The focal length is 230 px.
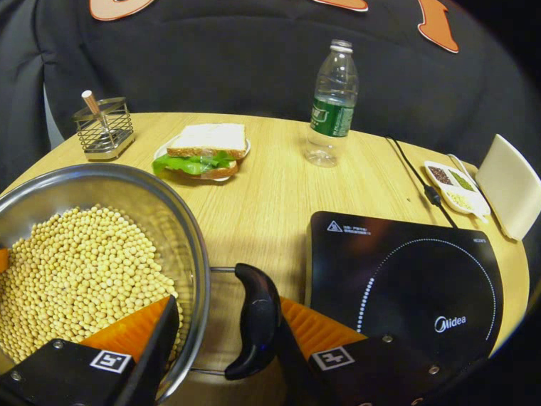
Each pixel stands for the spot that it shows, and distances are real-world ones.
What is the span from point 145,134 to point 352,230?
47.2 cm

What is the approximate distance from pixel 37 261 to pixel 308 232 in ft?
0.911

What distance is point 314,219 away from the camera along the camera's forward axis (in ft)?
0.695

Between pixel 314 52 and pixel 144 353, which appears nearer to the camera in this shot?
pixel 144 353

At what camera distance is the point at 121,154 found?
38.2 centimetres

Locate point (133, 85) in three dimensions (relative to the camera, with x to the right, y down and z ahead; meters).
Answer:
(-0.375, -0.413, 0.527)

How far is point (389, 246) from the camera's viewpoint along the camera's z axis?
19.3cm

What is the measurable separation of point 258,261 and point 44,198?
0.819 feet

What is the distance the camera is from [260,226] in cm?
26.7

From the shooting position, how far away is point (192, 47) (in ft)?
1.535

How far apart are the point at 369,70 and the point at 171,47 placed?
1.704ft

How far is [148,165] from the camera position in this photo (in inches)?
13.84

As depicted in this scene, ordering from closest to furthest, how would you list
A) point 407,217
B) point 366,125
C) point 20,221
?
point 20,221
point 407,217
point 366,125

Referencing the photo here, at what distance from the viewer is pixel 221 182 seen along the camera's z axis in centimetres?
32.6

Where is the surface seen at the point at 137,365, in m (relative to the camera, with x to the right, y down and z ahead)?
(-0.046, 0.070, 0.056)

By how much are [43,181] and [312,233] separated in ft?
0.932

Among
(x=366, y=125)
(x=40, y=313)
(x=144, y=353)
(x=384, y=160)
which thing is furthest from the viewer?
(x=366, y=125)

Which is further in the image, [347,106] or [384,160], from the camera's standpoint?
[384,160]

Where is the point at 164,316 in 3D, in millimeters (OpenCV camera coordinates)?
(-52, 67, 98)

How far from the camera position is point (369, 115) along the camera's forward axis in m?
0.568

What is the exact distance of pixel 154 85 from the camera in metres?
0.543

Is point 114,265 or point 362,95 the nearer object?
point 114,265

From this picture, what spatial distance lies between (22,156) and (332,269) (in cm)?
99.2
